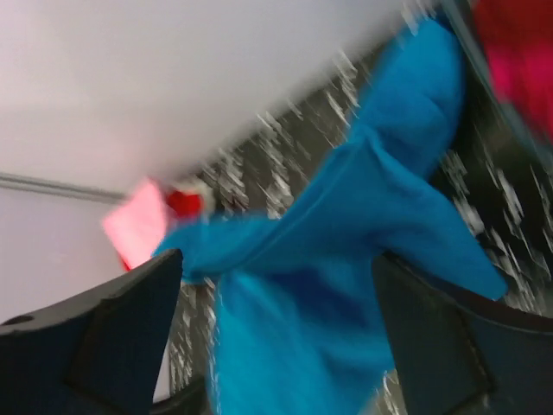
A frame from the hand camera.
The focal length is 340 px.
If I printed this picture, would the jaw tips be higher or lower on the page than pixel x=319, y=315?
The jaw tips are higher in the picture.
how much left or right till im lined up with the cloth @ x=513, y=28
27.7 centimeters right, more or less.
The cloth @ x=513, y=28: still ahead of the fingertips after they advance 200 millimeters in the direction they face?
Yes.
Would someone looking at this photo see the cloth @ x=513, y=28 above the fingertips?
Yes.
